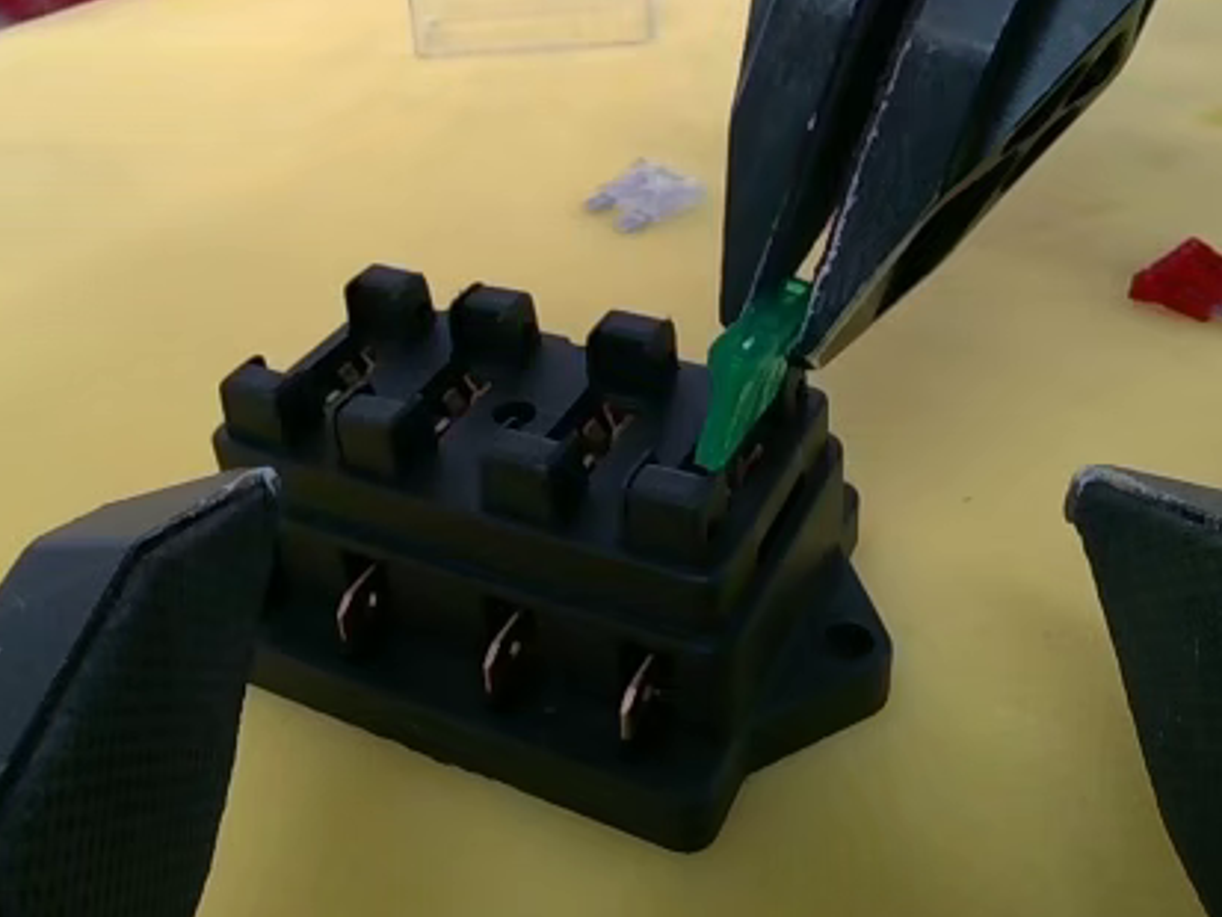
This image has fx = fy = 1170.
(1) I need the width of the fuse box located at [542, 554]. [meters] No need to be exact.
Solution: about 0.05 m
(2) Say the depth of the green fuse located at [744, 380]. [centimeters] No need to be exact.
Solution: about 11 cm
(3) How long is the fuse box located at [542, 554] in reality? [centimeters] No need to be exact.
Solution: about 8 cm
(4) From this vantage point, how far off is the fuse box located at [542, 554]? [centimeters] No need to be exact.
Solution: about 12 cm
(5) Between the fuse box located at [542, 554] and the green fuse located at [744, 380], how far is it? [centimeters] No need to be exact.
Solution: about 3 cm
